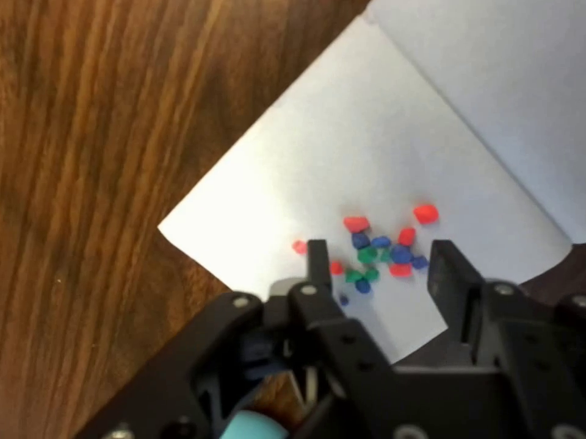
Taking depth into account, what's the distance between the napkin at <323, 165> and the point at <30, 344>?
around 6.7 inches
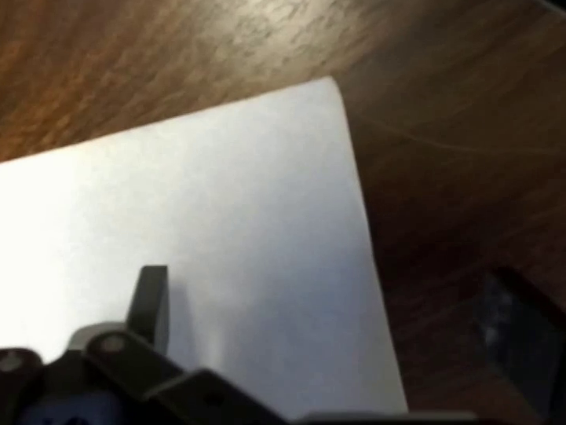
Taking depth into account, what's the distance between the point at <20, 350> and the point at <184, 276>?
around 3.0 inches
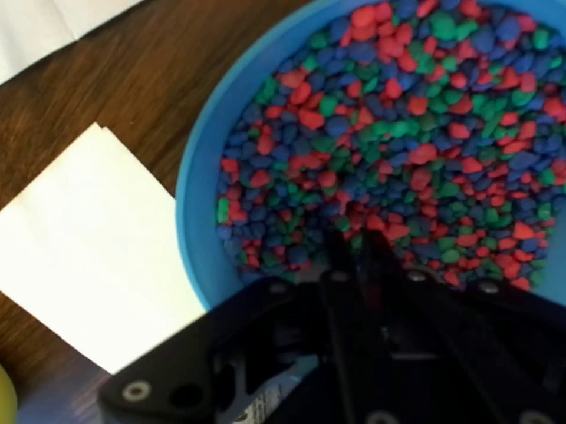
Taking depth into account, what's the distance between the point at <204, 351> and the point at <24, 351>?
around 9.4 inches
